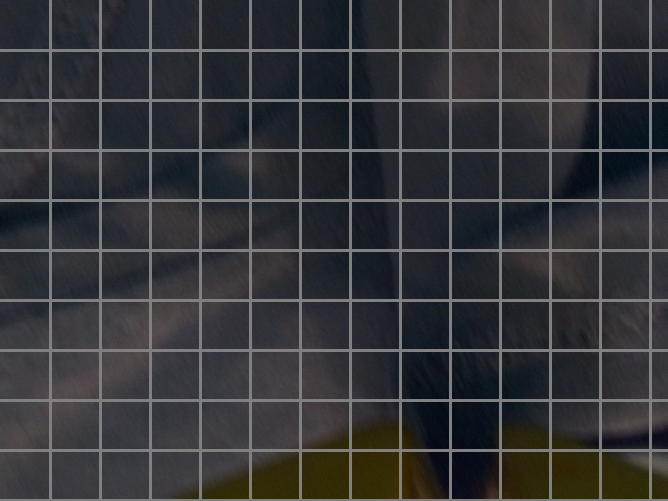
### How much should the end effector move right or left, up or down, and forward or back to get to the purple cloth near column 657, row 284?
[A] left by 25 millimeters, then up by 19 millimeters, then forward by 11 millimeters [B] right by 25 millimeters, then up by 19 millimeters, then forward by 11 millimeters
B

